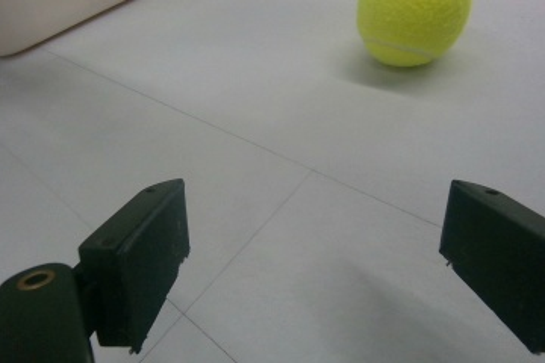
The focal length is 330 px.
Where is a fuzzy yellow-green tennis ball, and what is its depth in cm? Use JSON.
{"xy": [411, 29], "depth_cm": 18.8}
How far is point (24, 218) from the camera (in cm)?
18.0
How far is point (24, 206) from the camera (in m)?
0.19
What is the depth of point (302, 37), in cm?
27.9
